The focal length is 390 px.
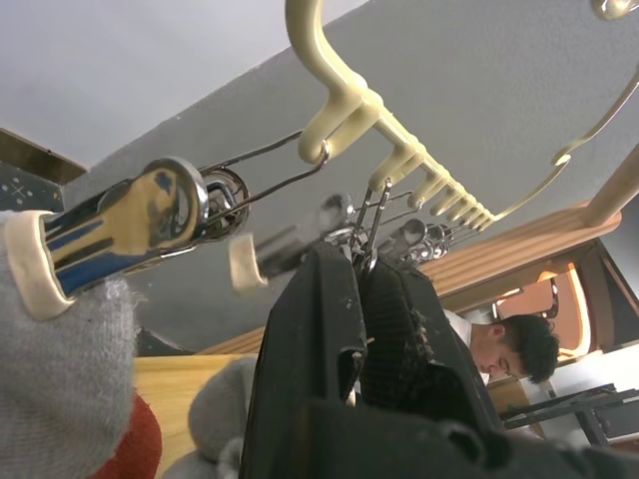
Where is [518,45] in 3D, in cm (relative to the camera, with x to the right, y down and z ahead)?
(27.3, -26.4, 53.1)

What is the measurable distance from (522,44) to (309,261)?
23.37 inches

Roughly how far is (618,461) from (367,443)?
0.105 ft

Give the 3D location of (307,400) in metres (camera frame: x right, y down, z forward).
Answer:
(-0.002, 0.024, 0.057)

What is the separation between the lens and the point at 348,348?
6.1 cm

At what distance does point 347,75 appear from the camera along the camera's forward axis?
0.091 metres

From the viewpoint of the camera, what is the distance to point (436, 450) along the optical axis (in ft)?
0.148

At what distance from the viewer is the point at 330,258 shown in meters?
0.079

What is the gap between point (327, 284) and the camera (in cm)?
7.1

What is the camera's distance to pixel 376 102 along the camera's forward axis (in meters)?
0.100

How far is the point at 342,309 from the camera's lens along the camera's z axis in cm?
6.6

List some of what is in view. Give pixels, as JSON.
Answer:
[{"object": "metal clip", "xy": [371, 215]}]

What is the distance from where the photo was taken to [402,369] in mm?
67
